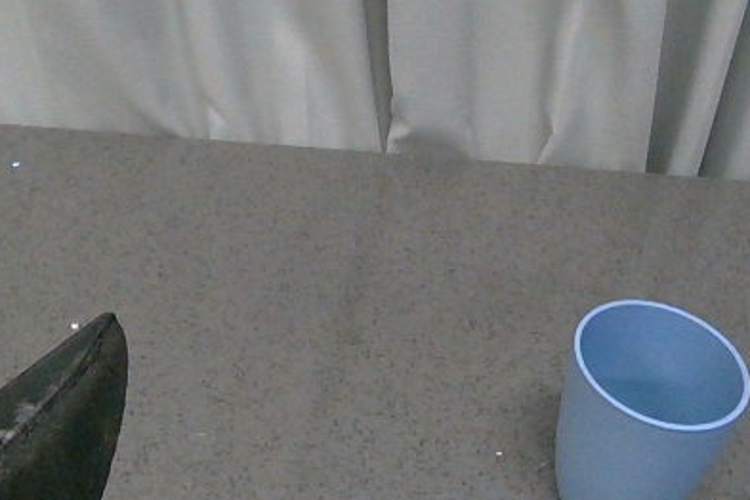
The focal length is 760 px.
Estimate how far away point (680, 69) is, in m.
0.649
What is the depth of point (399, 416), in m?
0.437
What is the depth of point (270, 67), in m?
0.645
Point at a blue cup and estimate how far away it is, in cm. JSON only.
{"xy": [647, 424], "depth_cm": 31.3}
